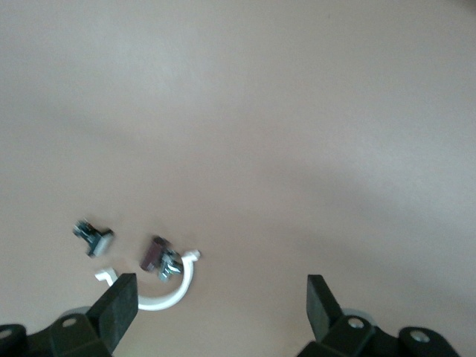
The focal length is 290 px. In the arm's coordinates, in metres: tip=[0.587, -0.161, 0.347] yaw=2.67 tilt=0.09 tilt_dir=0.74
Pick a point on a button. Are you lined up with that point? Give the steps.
Button: pixel (94, 238)
Where the gripper would land: (240, 183)
Error right in the picture ≈ -0.265 m
Error up in the picture ≈ -0.092 m
Picture right, in the arm's axes = (cos(yaw), sin(yaw)) = (cos(2.67), sin(2.67)) = (-0.891, 0.454)
Picture up, in the arm's axes = (-sin(yaw), cos(yaw)) = (-0.454, -0.891)
Move = error right × picture right + error up × picture up = -0.265 × (-0.891, 0.454) + (-0.092) × (-0.454, -0.891) = (0.278, -0.038) m
Goal = tip + move = (0.587, -0.161) + (0.278, -0.038) = (0.865, -0.199) m
Length of the move = √(0.278² + (-0.038)²) = 0.281 m
Lined up (within 0.02 m)? 0.281 ≥ 0.02, so no
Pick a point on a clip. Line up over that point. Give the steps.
Clip: pixel (160, 256)
Where the gripper would land: (240, 183)
Error right in the picture ≈ -0.151 m
Error up in the picture ≈ -0.134 m
Picture right, in the arm's axes = (cos(yaw), sin(yaw)) = (cos(2.67), sin(2.67)) = (-0.891, 0.454)
Picture up, in the arm's axes = (-sin(yaw), cos(yaw)) = (-0.454, -0.891)
Move = error right × picture right + error up × picture up = -0.151 × (-0.891, 0.454) + (-0.134) × (-0.454, -0.891) = (0.195, 0.051) m
Goal = tip + move = (0.587, -0.161) + (0.195, 0.051) = (0.782, -0.110) m
Length of the move = √(0.195² + 0.051²) = 0.202 m
Lined up before the move (within 0.02 m)? 0.202 ≥ 0.02, so no
